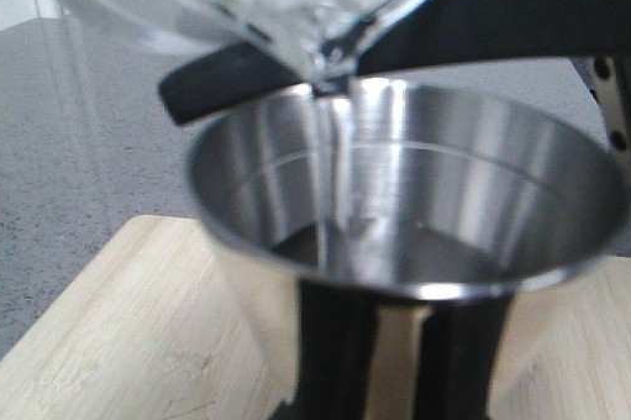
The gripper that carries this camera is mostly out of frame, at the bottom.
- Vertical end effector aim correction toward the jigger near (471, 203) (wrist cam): Up.
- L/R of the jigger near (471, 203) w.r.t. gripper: Right.
